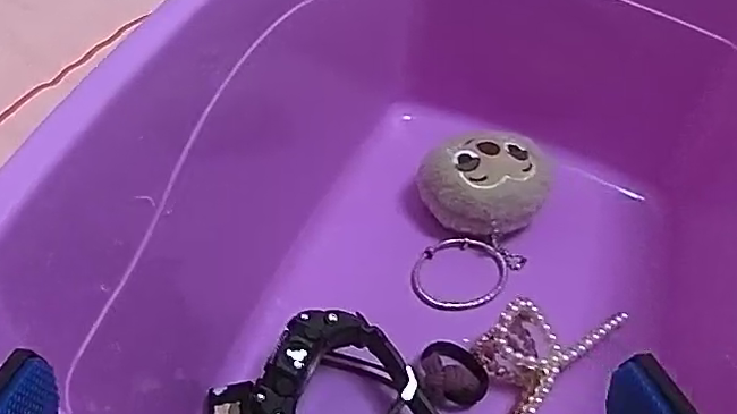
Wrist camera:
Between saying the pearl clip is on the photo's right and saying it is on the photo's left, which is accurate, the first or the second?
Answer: the first
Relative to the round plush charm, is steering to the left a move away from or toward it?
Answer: away from
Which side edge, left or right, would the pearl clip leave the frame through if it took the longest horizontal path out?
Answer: left
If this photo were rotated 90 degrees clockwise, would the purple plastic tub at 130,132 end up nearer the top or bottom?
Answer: top
